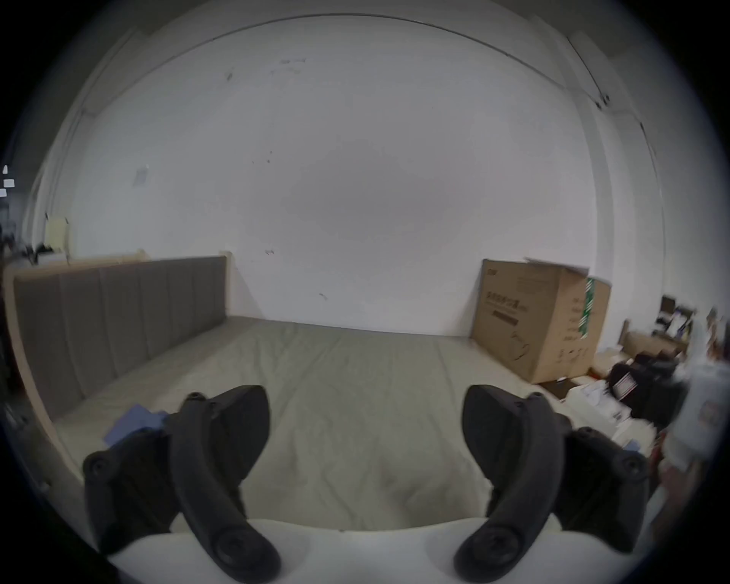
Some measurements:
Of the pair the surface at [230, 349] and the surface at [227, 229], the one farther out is the surface at [227, 229].
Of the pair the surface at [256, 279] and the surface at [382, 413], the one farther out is the surface at [256, 279].
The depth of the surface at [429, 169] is 1.09 m.
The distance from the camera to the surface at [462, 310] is 1.24 m.
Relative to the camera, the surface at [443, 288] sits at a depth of 1.21 m.
